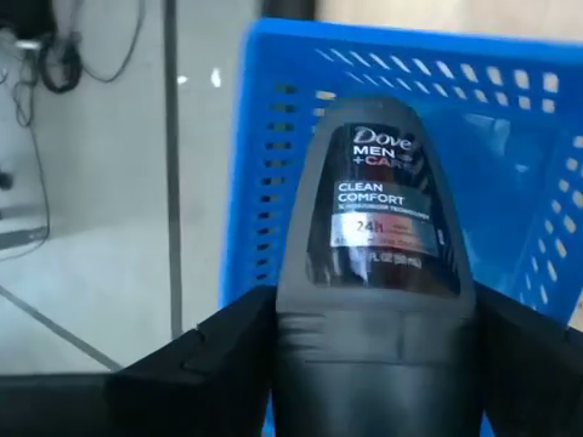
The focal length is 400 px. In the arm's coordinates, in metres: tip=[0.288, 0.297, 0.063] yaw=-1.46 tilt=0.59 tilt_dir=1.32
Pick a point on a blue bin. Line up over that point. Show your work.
Blue bin: at (567, 135)
Going straight down, the gripper lands at: (363, 290)
Offset right in the image: about 0.045 m
Offset up in the image: about 0.043 m
Image right, in the arm's axes = (cos(yaw), sin(yaw)) = (cos(-1.46), sin(-1.46)) = (0.111, -0.994)
Image up, in the arm's axes = (-sin(yaw), cos(yaw)) = (0.994, 0.111)
Move = offset right * image right + offset up * image up = 0.045 * (0.111, -0.994) + 0.043 * (0.994, 0.111) = (0.048, -0.040) m
New position = tip + move = (0.288, 0.297) + (0.048, -0.040) = (0.336, 0.257) m
Distance to move = sqrt(0.048^2 + (-0.040)^2) = 0.062 m
Lined up before moving (within 0.02 m)? 0.062 >= 0.02, so no
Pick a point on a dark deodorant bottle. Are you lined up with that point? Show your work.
Dark deodorant bottle: at (375, 225)
Going straight down, the gripper lands at: (363, 290)
Offset right in the image: about 0.011 m
Offset up in the image: about 0.022 m
Image right, in the arm's axes = (cos(yaw), sin(yaw)) = (cos(-1.46), sin(-1.46)) = (0.111, -0.994)
Image up, in the arm's axes = (-sin(yaw), cos(yaw)) = (0.994, 0.111)
Move = offset right * image right + offset up * image up = 0.011 * (0.111, -0.994) + 0.022 * (0.994, 0.111) = (0.023, -0.008) m
New position = tip + move = (0.288, 0.297) + (0.023, -0.008) = (0.311, 0.289) m
Distance to move = sqrt(0.023^2 + (-0.008)^2) = 0.024 m
Lined up (within 0.02 m)? 0.024 >= 0.02, so no
